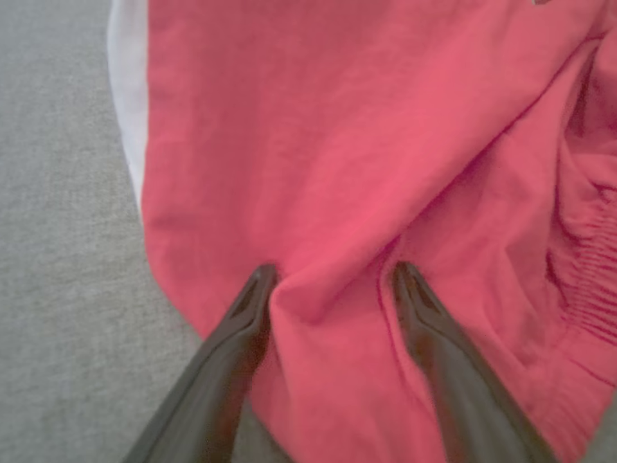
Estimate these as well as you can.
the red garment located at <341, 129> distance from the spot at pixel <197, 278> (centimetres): 7
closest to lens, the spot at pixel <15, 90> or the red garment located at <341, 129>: red garment located at <341, 129>
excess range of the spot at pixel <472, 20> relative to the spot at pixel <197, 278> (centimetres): 3
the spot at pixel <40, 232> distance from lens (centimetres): 11
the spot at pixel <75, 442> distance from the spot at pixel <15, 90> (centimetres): 16
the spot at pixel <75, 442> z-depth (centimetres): 8
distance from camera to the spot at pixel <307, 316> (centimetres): 9
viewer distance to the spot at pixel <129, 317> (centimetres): 9
